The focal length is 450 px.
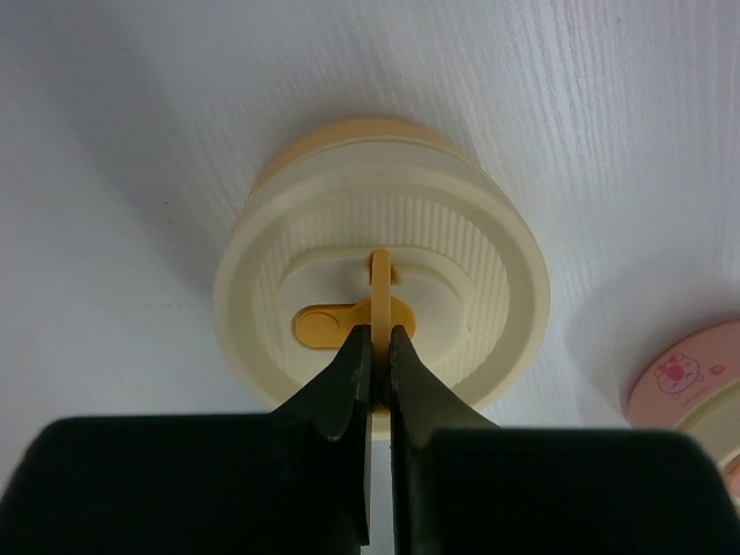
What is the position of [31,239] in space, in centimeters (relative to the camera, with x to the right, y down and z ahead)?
(-15.1, -1.7, 19.6)

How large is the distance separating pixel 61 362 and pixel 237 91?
0.171 meters

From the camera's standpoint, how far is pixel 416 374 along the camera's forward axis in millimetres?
100

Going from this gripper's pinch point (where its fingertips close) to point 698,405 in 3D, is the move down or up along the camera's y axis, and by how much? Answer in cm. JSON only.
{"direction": "down", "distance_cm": 4.9}

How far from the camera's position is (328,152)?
0.452 feet

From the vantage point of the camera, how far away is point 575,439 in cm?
3.3

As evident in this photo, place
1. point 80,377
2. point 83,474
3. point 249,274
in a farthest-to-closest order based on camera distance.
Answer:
point 80,377 → point 249,274 → point 83,474

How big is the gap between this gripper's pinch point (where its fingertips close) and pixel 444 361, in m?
0.032

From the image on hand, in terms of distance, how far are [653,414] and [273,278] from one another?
0.245m

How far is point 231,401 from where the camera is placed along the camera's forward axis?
26.1 cm

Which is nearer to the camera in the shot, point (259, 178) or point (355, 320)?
point (355, 320)

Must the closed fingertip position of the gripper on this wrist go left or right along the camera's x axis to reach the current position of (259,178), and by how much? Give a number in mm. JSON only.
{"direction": "left", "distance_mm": 50}

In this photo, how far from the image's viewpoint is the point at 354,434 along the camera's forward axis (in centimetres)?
6.4

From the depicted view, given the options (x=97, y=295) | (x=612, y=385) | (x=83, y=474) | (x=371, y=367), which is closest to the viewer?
(x=83, y=474)

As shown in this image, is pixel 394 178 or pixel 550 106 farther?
pixel 550 106

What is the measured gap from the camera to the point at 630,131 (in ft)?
0.645

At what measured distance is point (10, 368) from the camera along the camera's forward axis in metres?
0.232

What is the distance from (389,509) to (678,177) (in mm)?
287

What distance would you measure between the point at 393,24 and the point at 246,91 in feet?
0.199

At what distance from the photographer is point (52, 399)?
24.6 cm

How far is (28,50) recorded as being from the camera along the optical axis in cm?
15.8

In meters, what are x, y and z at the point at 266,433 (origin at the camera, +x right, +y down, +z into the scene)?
(-0.008, 0.012, 0.034)

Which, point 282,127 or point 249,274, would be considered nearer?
point 249,274

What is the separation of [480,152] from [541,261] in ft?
0.224

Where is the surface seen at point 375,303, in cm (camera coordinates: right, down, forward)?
(0.0, 0.7, 13.4)

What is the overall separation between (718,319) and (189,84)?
30.6cm

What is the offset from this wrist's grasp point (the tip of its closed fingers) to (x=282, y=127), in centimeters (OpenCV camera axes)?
(-3.8, -8.0, 3.2)
